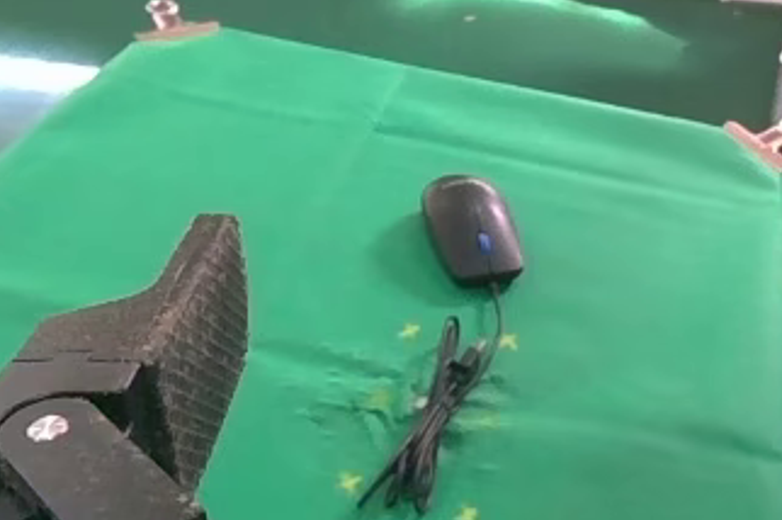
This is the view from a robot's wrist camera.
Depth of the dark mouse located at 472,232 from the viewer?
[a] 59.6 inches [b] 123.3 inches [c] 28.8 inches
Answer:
c
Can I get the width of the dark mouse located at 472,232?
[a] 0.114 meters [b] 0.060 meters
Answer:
b
